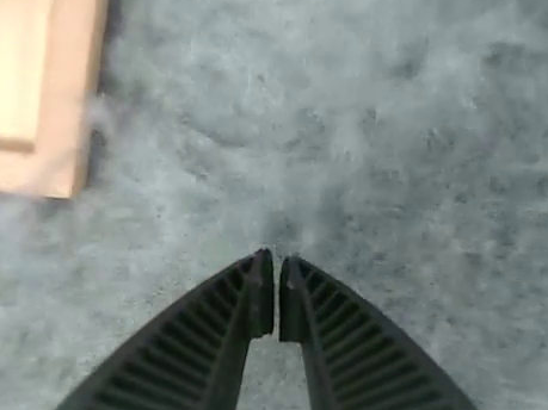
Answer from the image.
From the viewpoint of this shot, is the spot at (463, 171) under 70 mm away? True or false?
false
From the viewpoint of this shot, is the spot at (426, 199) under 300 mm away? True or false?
true
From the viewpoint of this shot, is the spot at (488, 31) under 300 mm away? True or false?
true
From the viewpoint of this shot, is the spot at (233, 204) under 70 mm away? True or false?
false
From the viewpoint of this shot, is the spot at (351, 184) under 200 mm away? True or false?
true
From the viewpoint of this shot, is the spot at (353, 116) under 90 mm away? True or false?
false
